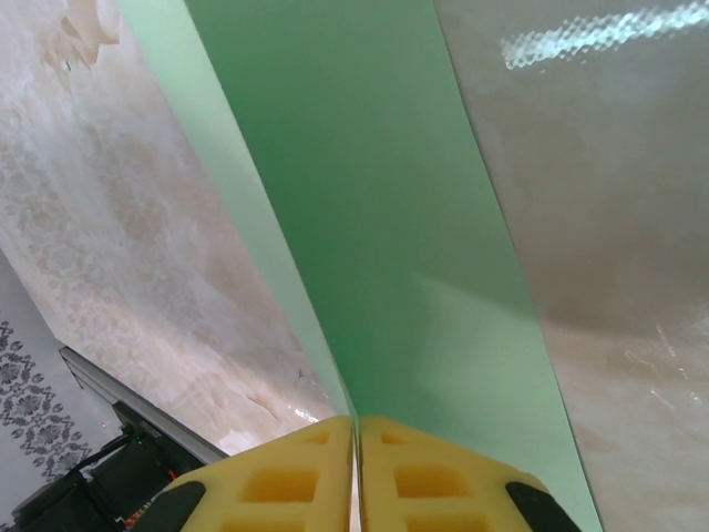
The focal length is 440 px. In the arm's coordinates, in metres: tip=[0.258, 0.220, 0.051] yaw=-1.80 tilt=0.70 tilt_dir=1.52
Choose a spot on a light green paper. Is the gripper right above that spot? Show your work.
Light green paper: at (340, 89)
Where the gripper would land: (442, 347)
Offset right in the picture: about -0.032 m
Offset up in the picture: about 0.061 m
Picture right, in the arm's axes = (cos(yaw), sin(yaw)) = (cos(-1.80), sin(-1.80)) = (-0.227, -0.974)
Picture up, in the arm's axes = (-sin(yaw), cos(yaw)) = (0.974, -0.227)
Move = offset right * picture right + offset up * picture up = -0.032 * (-0.227, -0.974) + 0.061 * (0.974, -0.227) = (0.067, 0.017) m
Target = tip + move = (0.258, 0.220) + (0.067, 0.017) = (0.325, 0.237) m
Length of the move = sqrt(0.067^2 + 0.017^2) = 0.069 m
Lined up (within 0.02 m)? 0.069 >= 0.02, so no
